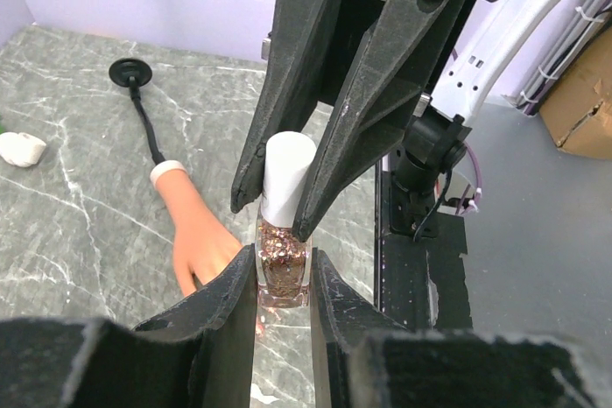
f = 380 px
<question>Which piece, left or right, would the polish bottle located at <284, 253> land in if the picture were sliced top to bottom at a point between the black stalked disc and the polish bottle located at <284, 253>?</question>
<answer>right</answer>
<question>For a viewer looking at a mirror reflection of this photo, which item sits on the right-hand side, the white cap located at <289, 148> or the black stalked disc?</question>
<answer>the black stalked disc</answer>
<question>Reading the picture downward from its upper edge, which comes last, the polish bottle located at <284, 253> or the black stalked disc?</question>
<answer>the polish bottle</answer>
